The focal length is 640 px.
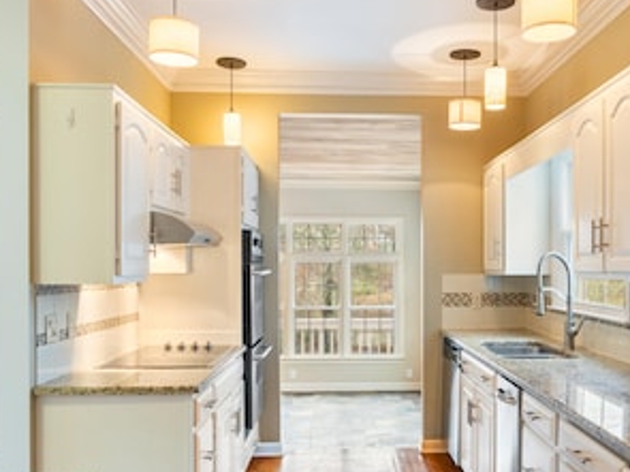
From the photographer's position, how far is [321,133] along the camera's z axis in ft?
18.3

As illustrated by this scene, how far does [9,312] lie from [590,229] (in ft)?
8.05

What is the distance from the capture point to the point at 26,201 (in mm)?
2763

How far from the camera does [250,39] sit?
162 inches

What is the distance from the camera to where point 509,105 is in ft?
15.6

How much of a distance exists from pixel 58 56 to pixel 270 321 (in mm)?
2372

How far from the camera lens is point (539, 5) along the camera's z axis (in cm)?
235

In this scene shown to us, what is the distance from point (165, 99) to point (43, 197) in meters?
2.12

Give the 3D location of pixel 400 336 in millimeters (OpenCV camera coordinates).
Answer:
(1044, 1220, 7618)

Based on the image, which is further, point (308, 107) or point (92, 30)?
point (308, 107)

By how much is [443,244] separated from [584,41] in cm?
171

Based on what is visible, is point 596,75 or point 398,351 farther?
point 398,351

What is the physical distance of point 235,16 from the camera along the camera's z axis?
3.76m

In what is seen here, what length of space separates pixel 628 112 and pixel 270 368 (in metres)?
3.20

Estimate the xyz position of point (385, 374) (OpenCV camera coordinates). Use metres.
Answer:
(0.86, 1.67, 7.55)

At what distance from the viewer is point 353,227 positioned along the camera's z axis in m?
7.73

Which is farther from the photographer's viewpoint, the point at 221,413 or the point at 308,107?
the point at 308,107

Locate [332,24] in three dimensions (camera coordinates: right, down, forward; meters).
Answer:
(0.11, -1.20, 3.82)

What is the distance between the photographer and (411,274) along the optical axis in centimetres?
765

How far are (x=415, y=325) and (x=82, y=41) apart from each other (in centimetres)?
522

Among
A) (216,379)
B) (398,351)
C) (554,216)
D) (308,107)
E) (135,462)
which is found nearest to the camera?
(135,462)

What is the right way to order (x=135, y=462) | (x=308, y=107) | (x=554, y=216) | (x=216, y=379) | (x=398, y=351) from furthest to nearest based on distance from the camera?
(x=398, y=351) → (x=308, y=107) → (x=554, y=216) → (x=216, y=379) → (x=135, y=462)

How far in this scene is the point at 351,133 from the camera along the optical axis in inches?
218
